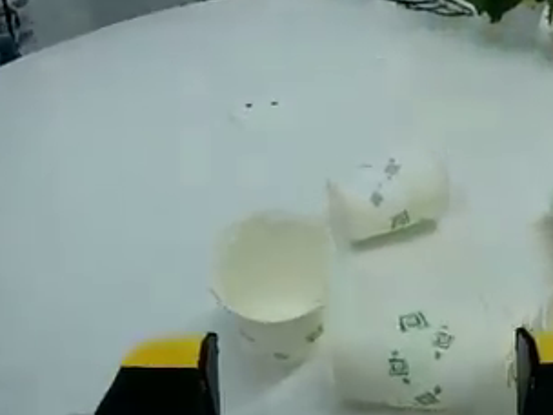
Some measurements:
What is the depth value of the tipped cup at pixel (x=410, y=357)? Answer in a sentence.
The picture puts the tipped cup at pixel (x=410, y=357) at a depth of 183 mm.
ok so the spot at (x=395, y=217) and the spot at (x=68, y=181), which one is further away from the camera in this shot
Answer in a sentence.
Comparing how far the spot at (x=395, y=217) and the spot at (x=68, y=181) are from the camera, the farther is the spot at (x=68, y=181).
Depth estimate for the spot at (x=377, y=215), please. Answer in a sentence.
Measured from the camera, the spot at (x=377, y=215) is 282 mm away.
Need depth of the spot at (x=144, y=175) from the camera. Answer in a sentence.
The z-distance from the camera to the spot at (x=144, y=175) is 393 mm.
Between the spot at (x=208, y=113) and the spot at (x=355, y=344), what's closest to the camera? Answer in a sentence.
Of the spot at (x=208, y=113) and the spot at (x=355, y=344), the one in front from the camera's view is the spot at (x=355, y=344).
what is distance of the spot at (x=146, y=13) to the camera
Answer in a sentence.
The range from the camera to the spot at (x=146, y=13) is 840 mm.
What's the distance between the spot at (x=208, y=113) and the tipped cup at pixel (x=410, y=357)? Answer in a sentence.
The actual distance between the spot at (x=208, y=113) and the tipped cup at pixel (x=410, y=357) is close to 382 mm.
